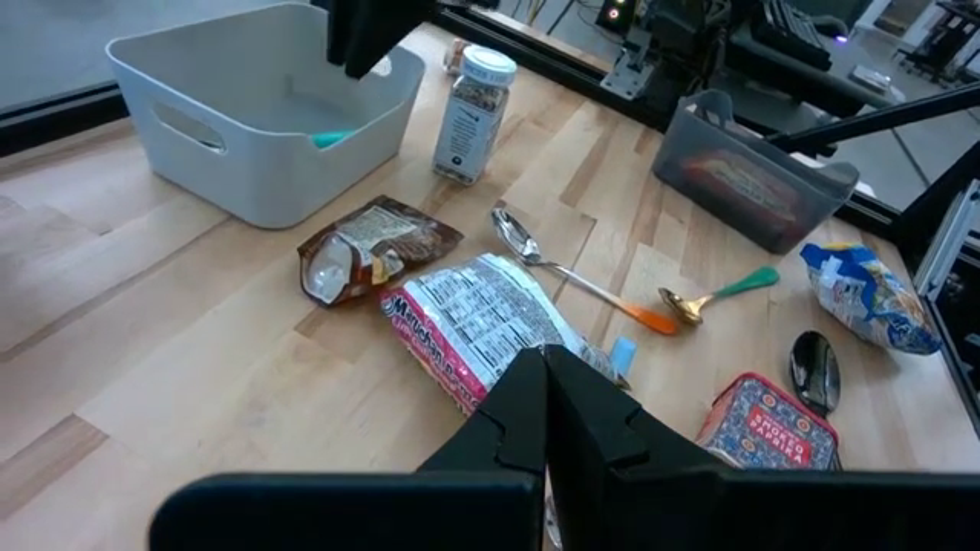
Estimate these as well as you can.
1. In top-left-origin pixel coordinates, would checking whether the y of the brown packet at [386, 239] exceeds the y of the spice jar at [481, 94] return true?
Yes
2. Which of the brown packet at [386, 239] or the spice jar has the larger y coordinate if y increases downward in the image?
The brown packet
